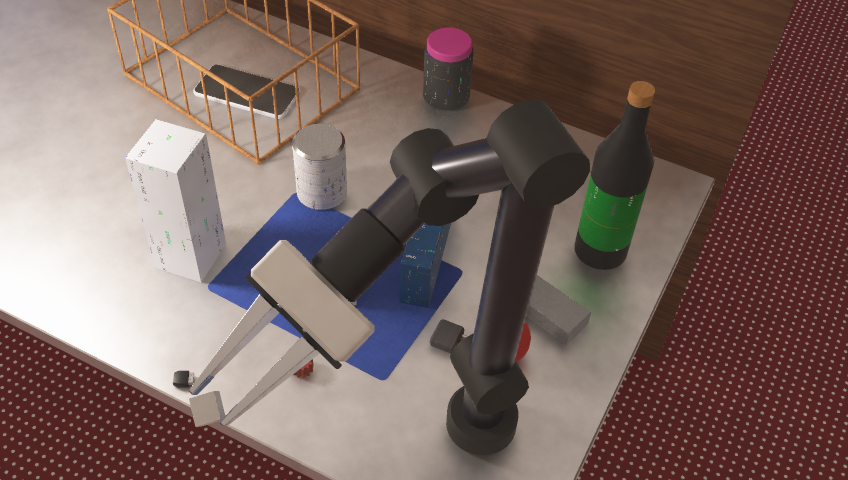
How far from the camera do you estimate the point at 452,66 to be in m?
1.54

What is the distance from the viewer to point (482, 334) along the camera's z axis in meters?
1.07

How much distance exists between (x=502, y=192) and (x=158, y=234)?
0.58 m

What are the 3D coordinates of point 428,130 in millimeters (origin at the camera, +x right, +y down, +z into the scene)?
(4, -108, 989)

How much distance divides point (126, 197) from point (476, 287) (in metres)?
0.53

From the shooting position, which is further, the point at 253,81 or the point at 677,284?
the point at 677,284

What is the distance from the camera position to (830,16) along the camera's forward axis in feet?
9.63

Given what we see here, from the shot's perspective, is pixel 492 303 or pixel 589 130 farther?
pixel 589 130

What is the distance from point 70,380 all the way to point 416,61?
0.96 m

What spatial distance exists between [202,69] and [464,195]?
0.65 metres

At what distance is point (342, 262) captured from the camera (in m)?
0.95

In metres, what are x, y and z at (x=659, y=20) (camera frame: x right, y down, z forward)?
(0.365, -0.340, 1.550)

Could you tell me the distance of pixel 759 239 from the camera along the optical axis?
2.36 m

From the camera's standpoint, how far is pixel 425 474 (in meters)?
1.20

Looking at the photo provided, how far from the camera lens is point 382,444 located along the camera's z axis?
4.007 ft

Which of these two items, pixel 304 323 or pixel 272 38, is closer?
pixel 304 323

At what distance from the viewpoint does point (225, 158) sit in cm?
152.8
